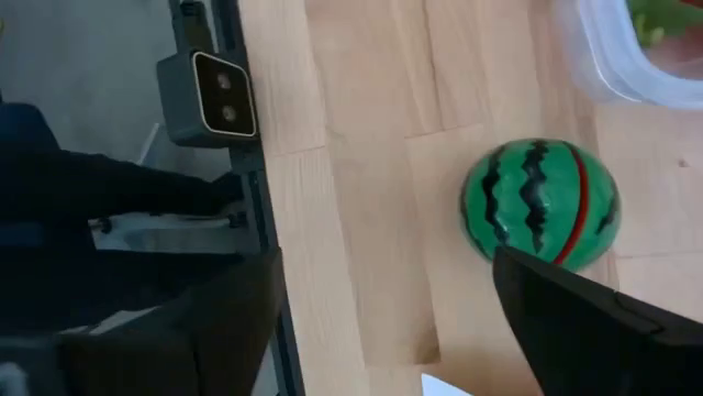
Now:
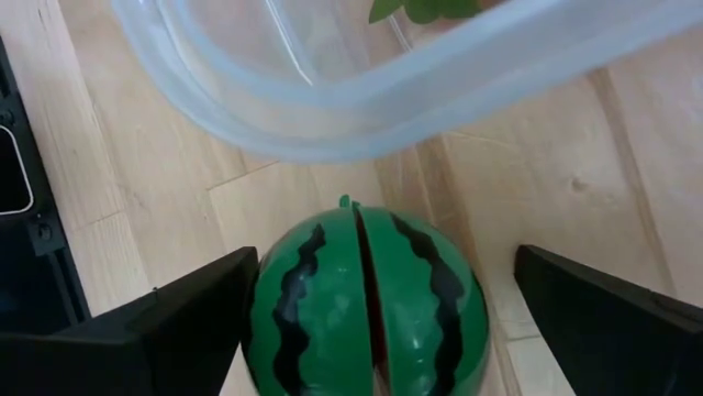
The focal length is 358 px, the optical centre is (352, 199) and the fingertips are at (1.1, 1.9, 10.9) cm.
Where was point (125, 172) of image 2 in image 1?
[334, 118]
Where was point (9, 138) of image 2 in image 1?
[243, 75]
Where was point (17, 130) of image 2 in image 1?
[247, 72]
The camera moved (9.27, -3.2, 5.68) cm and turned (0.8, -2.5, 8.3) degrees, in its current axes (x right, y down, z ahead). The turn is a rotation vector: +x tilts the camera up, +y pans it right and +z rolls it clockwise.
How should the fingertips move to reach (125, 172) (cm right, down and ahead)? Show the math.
In image 1: (334, 118)
Lens distortion: small
With the camera's turn undone = (334, 118) rotated by (-0.8, 2.5, -8.3) degrees = (339, 126)
Parallax in x = 339 − 125 = 214 px
Pixels from centre = 339 − 352 = -13 px
Depth = (focal length × move right − pixels from centre × move ahead) / parallax = (358 × 9.27 − (-13) × 5.68) / 214 = (3318.66 − (-73.84)) / 214 = 3392.5 / 214 = 15.9 cm
Right of the camera = (x − centre x) × depth / focal length = (125 − 352) × 15.9 / 358 = -10.1 cm
Down from the camera = (y − centre y) × depth / focal length = (172 − 199) × 15.9 / 358 = -1.2 cm
Offset = (right, down, depth) − fingertips = (-10.1, -1.2, 15.9) − (1.1, 1.9, 10.9) = (-11.2, -3.1, 5.0) cm
If I closed now, would that point be between the fingertips? no
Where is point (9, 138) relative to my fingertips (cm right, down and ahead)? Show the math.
In image 1: (243, 75)
Lens distortion: small
With the camera's turn undone = (243, 75) rotated by (-0.8, 2.5, -8.3) degrees = (244, 98)
Parallax in x = 244 − 9 = 235 px
Pixels from centre = 244 − 352 = -108 px
Depth = (focal length × move right − pixels from centre × move ahead) / parallax = (358 × 9.27 − (-108) × 5.68) / 235 = (3318.66 − (-613.44)) / 235 = 3932.1 / 235 = 16.7 cm
Right of the camera ≈ -16.2 cm
Down from the camera ≈ -2.9 cm
Offset = (right, down, depth) − fingertips = (-16.2, -2.9, 16.7) − (1.1, 1.9, 10.9) = (-17.3, -4.8, 5.8) cm
If I closed now, would that point be between the fingertips? no
